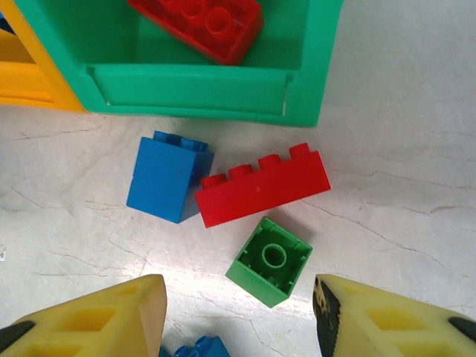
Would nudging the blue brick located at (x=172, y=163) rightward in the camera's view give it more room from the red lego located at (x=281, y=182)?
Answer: No.
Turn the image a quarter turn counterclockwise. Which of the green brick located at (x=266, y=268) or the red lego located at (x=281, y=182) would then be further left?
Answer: The red lego.
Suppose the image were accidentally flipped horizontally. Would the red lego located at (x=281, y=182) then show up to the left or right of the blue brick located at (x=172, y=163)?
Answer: Left.
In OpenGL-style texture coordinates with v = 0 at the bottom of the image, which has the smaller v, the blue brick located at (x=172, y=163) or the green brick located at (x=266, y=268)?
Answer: The green brick.
